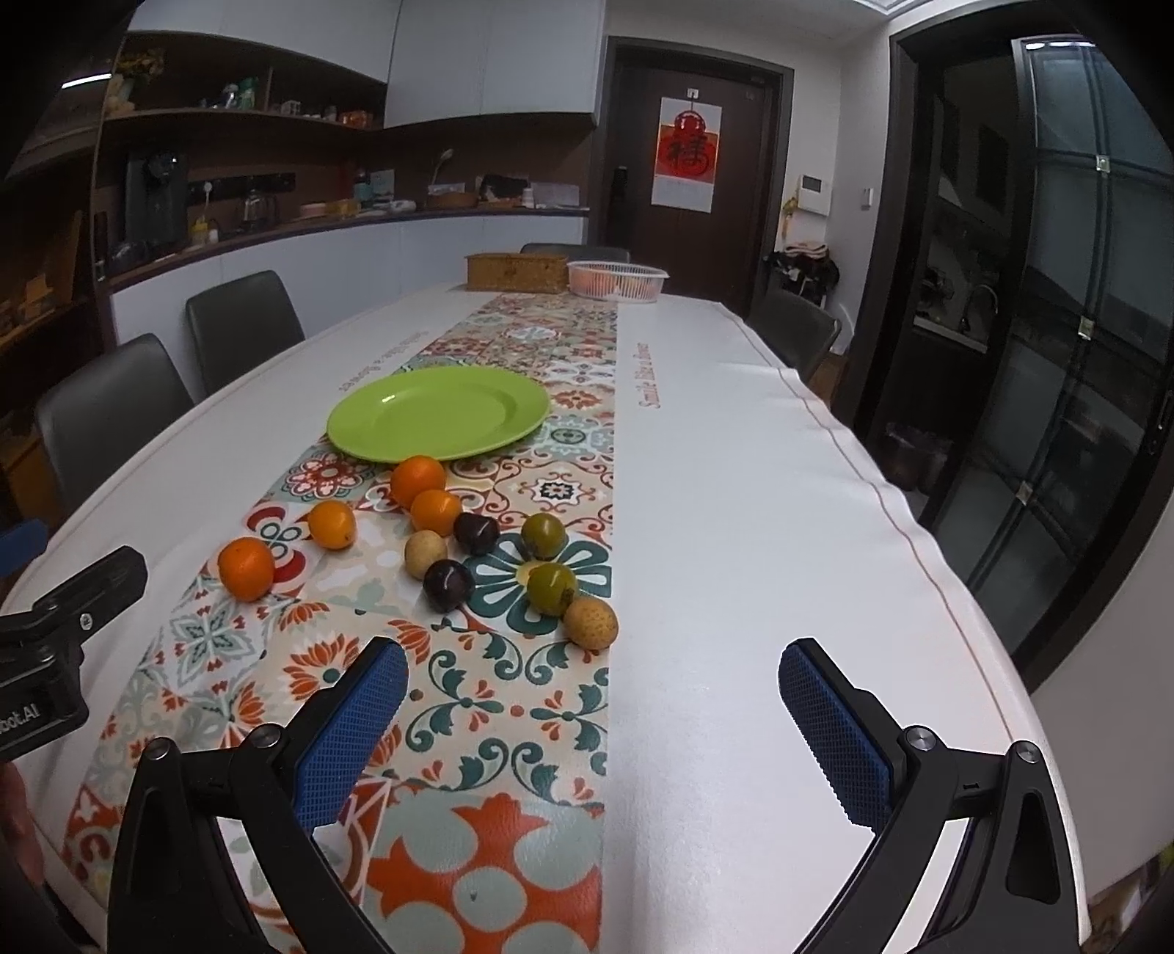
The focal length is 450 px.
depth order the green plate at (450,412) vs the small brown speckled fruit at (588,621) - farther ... green plate
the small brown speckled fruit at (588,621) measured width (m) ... 0.028
